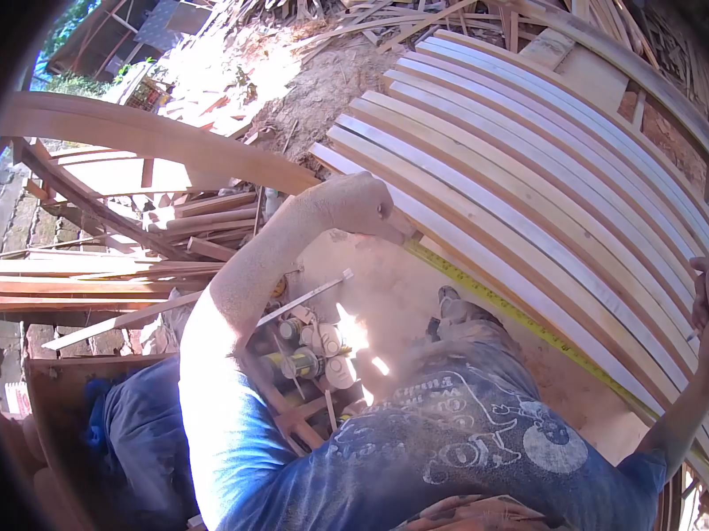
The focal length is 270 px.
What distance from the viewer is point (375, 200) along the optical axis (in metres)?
0.336

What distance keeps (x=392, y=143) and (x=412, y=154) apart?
0.052 metres

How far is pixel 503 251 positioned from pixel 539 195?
0.137 metres

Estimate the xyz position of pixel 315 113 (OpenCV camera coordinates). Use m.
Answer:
(-0.303, -1.054, 1.679)

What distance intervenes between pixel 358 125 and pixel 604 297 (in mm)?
638

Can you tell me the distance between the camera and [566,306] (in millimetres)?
364

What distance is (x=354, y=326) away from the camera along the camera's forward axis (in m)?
1.468

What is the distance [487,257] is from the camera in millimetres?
433

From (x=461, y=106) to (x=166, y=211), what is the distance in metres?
1.766

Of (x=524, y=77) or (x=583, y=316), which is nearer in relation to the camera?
(x=583, y=316)

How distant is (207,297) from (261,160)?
1451mm

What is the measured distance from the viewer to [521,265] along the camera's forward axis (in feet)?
1.343

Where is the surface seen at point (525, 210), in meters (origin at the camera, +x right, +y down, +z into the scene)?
(0.311, -0.105, 0.422)

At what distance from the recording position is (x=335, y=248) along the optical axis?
1575 millimetres

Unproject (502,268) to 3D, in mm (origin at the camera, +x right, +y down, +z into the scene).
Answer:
(252, 3, 418)

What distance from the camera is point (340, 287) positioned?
1.561m

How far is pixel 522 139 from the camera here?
1.447 feet

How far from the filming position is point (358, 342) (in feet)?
4.693

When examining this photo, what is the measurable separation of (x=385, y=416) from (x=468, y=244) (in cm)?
33.1

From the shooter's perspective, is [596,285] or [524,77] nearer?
[596,285]
